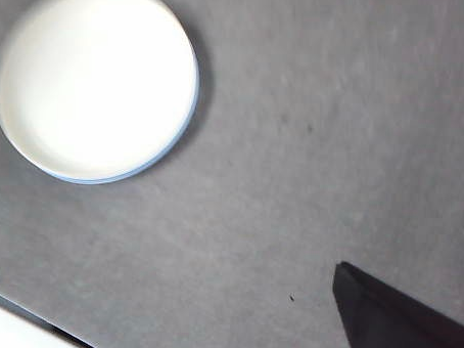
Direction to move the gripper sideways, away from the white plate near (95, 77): right.
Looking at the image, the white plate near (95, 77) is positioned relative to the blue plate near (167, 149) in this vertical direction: up.
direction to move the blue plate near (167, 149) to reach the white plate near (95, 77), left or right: left
